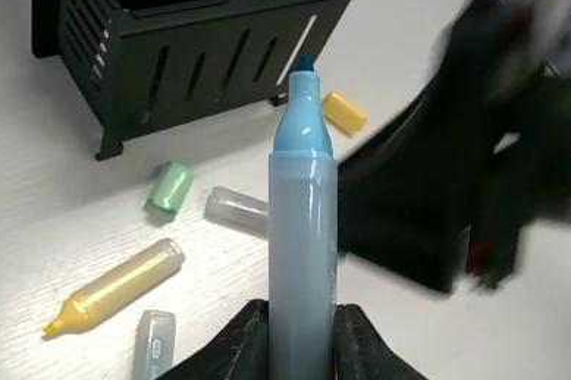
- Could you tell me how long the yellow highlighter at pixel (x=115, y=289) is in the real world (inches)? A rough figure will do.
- ~4 in.
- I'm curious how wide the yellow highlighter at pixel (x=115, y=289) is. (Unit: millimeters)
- ~25 mm.
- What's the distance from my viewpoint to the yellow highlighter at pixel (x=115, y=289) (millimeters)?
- ~373 mm.
